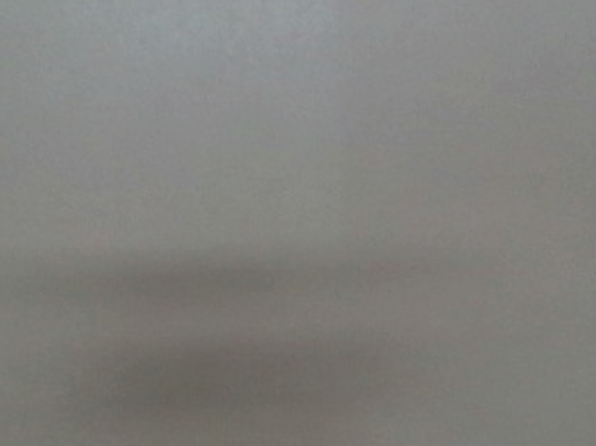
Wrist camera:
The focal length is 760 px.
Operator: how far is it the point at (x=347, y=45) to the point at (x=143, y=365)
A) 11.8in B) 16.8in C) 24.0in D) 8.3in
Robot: A)
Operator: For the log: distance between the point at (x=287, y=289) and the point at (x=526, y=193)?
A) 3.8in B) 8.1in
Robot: B)
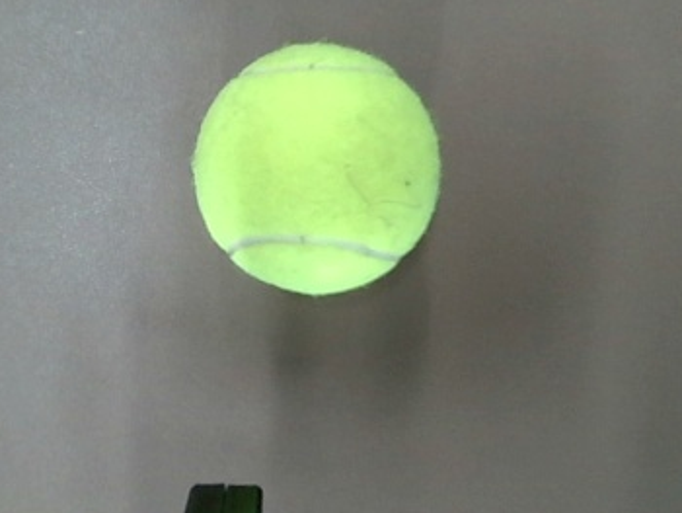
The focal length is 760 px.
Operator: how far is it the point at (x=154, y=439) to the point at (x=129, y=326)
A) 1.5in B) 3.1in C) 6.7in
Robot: A)
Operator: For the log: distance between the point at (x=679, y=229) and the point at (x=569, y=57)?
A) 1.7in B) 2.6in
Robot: B)
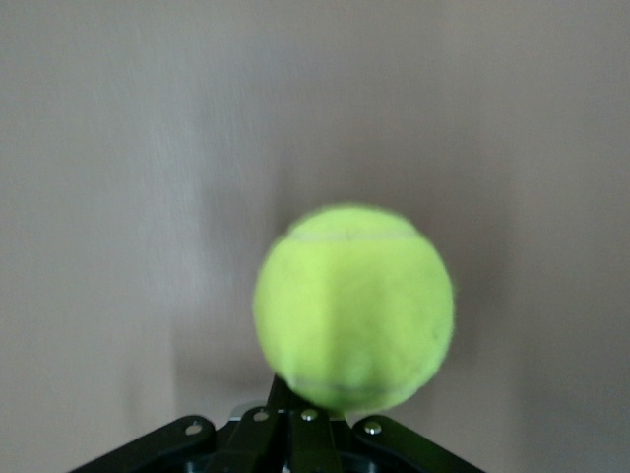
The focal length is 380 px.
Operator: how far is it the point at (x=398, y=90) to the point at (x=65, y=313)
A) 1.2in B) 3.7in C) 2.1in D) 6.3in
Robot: D)
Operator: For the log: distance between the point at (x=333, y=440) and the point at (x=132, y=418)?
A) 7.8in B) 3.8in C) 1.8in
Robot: B)
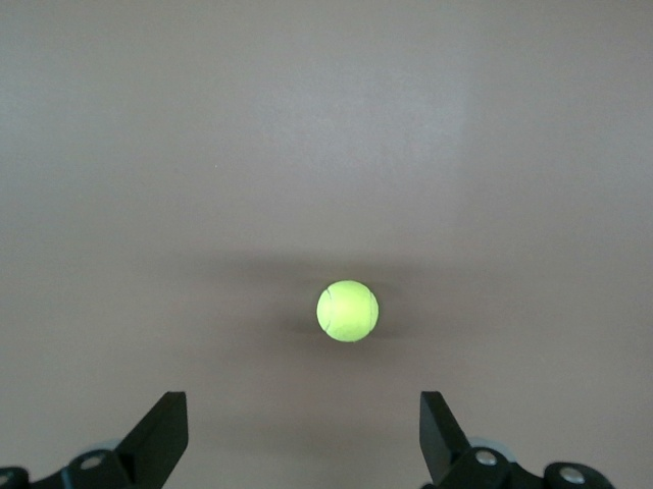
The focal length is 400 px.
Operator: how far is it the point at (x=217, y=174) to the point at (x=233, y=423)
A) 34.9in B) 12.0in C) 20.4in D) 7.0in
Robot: B)
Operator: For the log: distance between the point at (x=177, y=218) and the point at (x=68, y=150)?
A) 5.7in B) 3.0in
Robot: A)
